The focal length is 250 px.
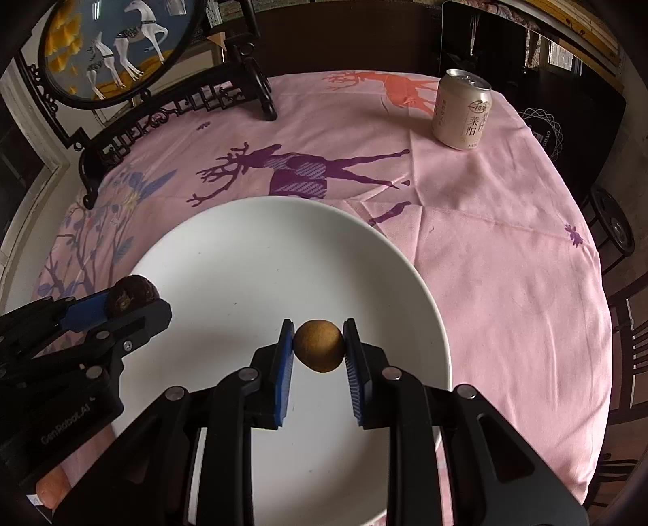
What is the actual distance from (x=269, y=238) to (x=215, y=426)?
0.493 ft

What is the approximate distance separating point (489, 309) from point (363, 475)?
0.146 metres

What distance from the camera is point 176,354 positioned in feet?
0.537

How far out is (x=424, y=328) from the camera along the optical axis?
13.4cm

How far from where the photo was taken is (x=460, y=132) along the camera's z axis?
218 millimetres

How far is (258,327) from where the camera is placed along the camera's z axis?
0.553 ft

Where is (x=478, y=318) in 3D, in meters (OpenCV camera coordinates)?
(0.116, 0.040, 0.154)

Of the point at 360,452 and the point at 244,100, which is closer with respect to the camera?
the point at 360,452

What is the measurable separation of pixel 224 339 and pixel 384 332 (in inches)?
4.40

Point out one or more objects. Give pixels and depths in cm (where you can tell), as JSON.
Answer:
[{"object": "plate", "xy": [251, 251], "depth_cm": 19.0}, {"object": "dark fruit", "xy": [131, 298], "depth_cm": 11.0}, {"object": "round painted screen", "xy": [118, 48]}, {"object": "small tan round fruit", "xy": [318, 346], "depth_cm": 10.6}]

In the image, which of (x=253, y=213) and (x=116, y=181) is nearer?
(x=253, y=213)

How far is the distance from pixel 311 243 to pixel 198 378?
0.133 m

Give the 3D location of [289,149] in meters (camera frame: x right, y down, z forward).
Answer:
(-0.036, -0.133, 0.264)

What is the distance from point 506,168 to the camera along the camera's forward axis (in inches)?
8.53

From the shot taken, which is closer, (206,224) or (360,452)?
(360,452)

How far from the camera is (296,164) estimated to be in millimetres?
245

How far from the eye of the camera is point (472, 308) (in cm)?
15.8

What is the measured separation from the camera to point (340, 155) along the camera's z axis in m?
0.245
